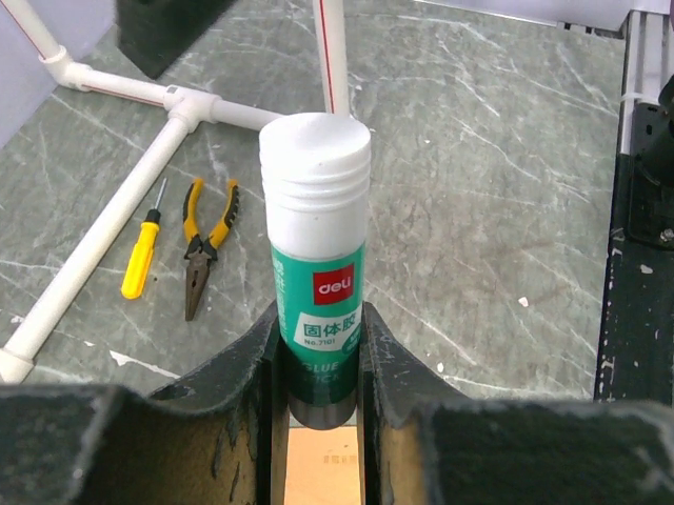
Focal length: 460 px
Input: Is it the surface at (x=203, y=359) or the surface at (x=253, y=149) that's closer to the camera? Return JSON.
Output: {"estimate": "surface at (x=203, y=359)"}
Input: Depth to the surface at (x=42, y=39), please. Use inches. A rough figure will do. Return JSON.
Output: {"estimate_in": 22}
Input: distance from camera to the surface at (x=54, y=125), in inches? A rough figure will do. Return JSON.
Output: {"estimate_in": 23}
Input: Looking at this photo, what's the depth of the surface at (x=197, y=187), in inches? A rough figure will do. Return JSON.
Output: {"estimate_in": 20}
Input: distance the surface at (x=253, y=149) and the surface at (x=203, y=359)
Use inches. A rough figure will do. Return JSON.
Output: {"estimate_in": 10}
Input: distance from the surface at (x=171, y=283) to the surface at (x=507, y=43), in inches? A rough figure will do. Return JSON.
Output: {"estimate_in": 21}
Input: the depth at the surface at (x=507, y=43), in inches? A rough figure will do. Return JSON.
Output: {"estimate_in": 24}
